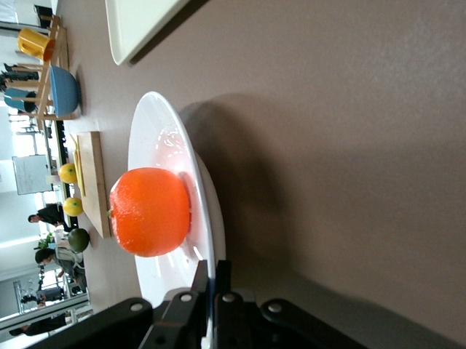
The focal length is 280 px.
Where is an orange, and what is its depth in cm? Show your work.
Pixel: (149, 200)
Opposite edges: (148, 168), (151, 256)
Apparent size = sqrt((151 - 148)^2 + (256 - 168)^2) = 88 px
True size ≈ 6.3 cm
Distance from the camera = focal length * true size / apparent size = 280 * 6.3 / 88 = 20.0 cm
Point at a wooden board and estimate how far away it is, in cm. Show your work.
Pixel: (95, 200)
Opposite edges: (86, 133), (97, 231)
Apparent size = sqrt((97 - 86)^2 + (231 - 133)^2) = 99 px
True size ≈ 23.2 cm
Distance from the camera = focal length * true size / apparent size = 280 * 23.2 / 99 = 65.6 cm
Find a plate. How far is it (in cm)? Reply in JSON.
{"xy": [159, 139], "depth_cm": 23.4}
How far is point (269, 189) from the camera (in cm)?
17.1
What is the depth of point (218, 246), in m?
0.150
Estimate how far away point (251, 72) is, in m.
0.173
